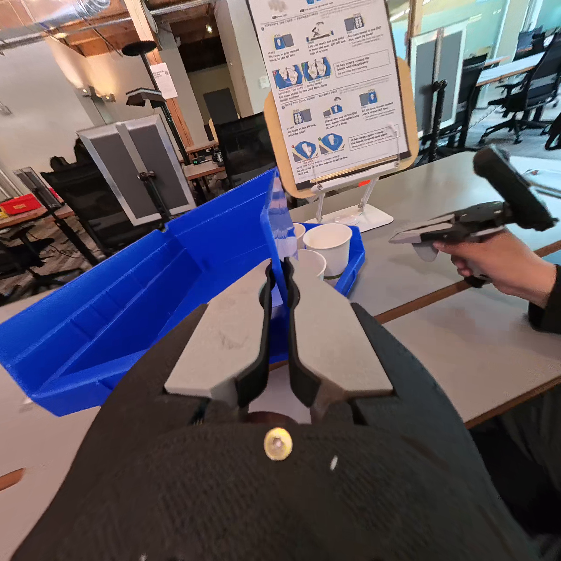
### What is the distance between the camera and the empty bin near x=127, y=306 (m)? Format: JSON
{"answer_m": 0.254}

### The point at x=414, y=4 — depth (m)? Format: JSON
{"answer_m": 4.271}

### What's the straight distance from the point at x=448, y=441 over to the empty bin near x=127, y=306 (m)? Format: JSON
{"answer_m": 0.286}

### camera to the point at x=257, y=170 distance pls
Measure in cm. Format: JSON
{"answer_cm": 204.8}

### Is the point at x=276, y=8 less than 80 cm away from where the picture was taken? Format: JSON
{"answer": true}

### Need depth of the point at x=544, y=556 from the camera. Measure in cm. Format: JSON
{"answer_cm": 27.2}

